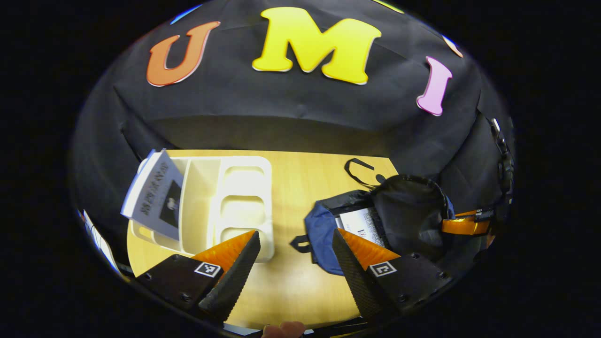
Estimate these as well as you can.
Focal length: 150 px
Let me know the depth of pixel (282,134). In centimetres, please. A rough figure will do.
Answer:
The depth is 50 centimetres.
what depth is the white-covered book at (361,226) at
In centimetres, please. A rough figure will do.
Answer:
33 centimetres or so.
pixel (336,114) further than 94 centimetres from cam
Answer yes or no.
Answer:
No.
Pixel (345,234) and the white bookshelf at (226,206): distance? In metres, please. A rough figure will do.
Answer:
Roughly 0.20 metres in a straight line.
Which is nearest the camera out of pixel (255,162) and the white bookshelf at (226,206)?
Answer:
The white bookshelf at (226,206) is in front.
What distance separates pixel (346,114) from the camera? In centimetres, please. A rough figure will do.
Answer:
Roughly 44 centimetres from the viewpoint.
